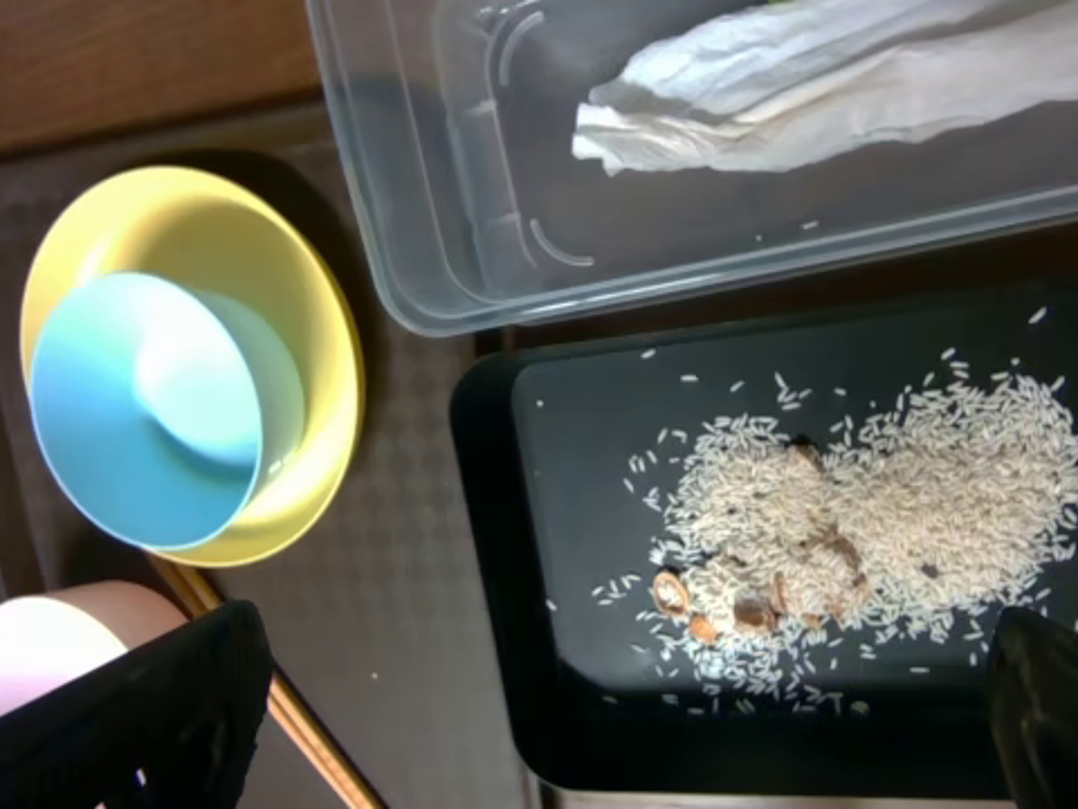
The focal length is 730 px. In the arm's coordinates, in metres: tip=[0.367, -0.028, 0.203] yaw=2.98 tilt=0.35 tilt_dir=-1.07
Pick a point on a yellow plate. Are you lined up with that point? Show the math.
Yellow plate: pixel (167, 221)
Where the gripper would land: (732, 409)
Offset right in the image ≈ -0.264 m
Offset up in the image ≈ 0.079 m
Image right, in the arm's axes = (cos(yaw), sin(yaw)) = (cos(2.98), sin(2.98)) = (-0.987, 0.161)
Image up, in the arm's axes = (-sin(yaw), cos(yaw)) = (-0.161, -0.987)
Move = offset right · image right + offset up · image up = -0.264 · (-0.987, 0.161) + 0.079 · (-0.161, -0.987) = (0.248, -0.120) m
Target = tip + move = (0.367, -0.028) + (0.248, -0.120) = (0.615, -0.148) m
Distance to move = √(0.248² + (-0.120)²) = 0.276 m
Lined up (within 0.02 m)? 0.276 ≥ 0.02, so no
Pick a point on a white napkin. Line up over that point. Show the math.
White napkin: pixel (800, 79)
Where the gripper would land: (732, 409)
Offset right in the image ≈ 0.022 m
Offset up in the image ≈ 0.121 m
Image right, in the arm's axes = (cos(yaw), sin(yaw)) = (cos(2.98), sin(2.98)) = (-0.987, 0.161)
Image up, in the arm's axes = (-sin(yaw), cos(yaw)) = (-0.161, -0.987)
Move = offset right · image right + offset up · image up = 0.022 · (-0.987, 0.161) + 0.121 · (-0.161, -0.987) = (-0.041, -0.116) m
Target = tip + move = (0.367, -0.028) + (-0.041, -0.116) = (0.326, -0.144) m
Distance to move = √((-0.041)² + (-0.116)²) = 0.123 m
Already lined up (within 0.02 m)? 0.123 ≥ 0.02, so no
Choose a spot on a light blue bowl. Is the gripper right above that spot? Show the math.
Light blue bowl: pixel (167, 401)
Where the gripper would land: (732, 409)
Offset right in the image ≈ -0.277 m
Offset up in the image ≈ -0.009 m
Image right, in the arm's axes = (cos(yaw), sin(yaw)) = (cos(2.98), sin(2.98)) = (-0.987, 0.161)
Image up, in the arm's axes = (-sin(yaw), cos(yaw)) = (-0.161, -0.987)
Move = offset right · image right + offset up · image up = -0.277 · (-0.987, 0.161) + (-0.009) · (-0.161, -0.987) = (0.275, -0.036) m
Target = tip + move = (0.367, -0.028) + (0.275, -0.036) = (0.642, -0.064) m
Distance to move = √(0.275² + (-0.036)²) = 0.277 m
Lined up (within 0.02 m)? 0.277 ≥ 0.02, so no
